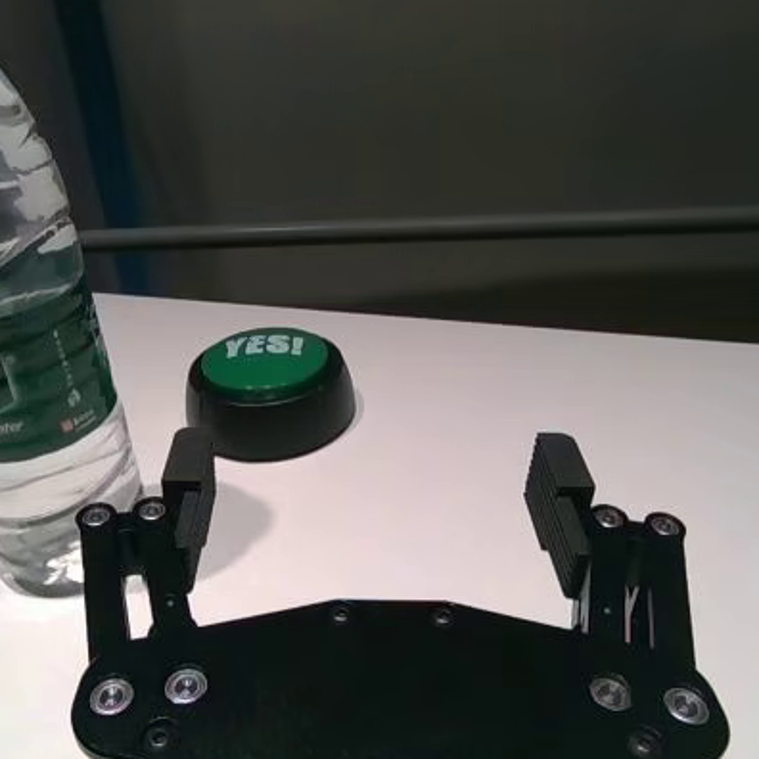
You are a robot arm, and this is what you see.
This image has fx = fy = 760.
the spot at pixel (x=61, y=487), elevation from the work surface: 0.052 meters
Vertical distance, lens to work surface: 0.215 meters
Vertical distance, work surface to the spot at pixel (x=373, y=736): 0.125 meters
